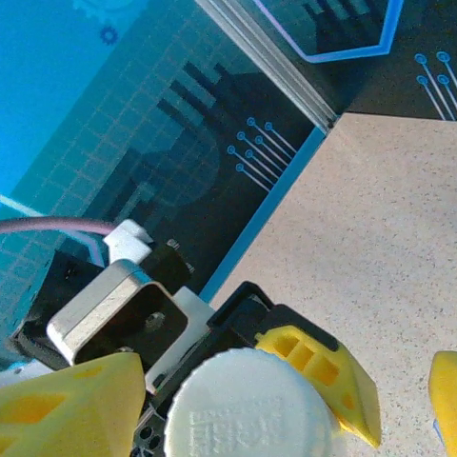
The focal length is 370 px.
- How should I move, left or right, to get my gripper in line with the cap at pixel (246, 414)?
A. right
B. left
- B. left
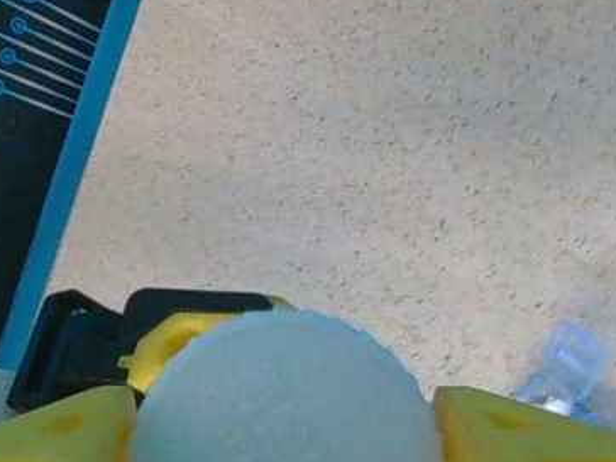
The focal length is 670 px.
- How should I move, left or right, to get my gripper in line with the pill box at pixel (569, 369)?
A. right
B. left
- A. right
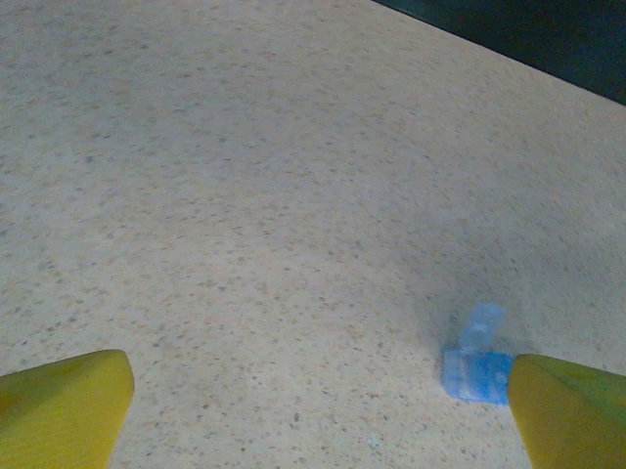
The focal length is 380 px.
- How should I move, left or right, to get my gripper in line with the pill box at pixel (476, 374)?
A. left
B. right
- B. right
